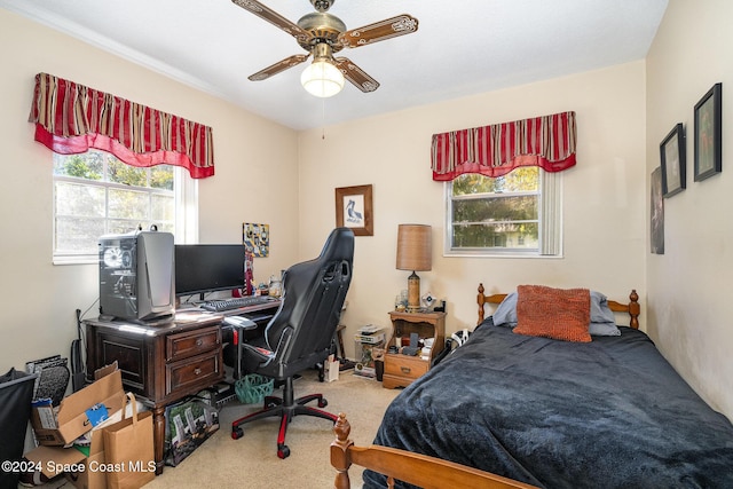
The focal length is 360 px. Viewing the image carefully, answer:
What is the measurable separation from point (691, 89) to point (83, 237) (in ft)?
11.9

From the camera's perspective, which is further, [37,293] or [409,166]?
[409,166]

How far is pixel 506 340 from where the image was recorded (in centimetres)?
239

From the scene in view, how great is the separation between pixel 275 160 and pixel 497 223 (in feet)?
7.93

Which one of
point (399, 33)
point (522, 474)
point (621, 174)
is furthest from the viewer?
point (621, 174)

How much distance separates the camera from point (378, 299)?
3.85 meters

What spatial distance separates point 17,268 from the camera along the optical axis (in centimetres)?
209

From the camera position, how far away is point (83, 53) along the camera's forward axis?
2371 mm

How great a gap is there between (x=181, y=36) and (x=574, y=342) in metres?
3.25

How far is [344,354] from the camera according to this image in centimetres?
399

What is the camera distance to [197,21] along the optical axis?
2.23m

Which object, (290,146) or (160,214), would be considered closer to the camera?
(160,214)

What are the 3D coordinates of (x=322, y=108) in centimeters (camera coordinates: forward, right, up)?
(363, -44, 136)

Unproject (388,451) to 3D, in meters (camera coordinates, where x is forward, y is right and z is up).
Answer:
(0.93, 0.06, -0.53)

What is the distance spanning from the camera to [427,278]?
11.7 feet

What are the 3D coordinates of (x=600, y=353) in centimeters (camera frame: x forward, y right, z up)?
(210, 136, -63)

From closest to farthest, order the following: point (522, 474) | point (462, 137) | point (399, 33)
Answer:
point (522, 474) → point (399, 33) → point (462, 137)

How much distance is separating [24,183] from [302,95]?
211 centimetres

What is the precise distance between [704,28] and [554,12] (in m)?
0.80

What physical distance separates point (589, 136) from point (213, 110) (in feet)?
10.5

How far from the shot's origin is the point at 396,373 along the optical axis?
3244mm

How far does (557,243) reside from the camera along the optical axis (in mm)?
3035

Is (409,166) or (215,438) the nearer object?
(215,438)
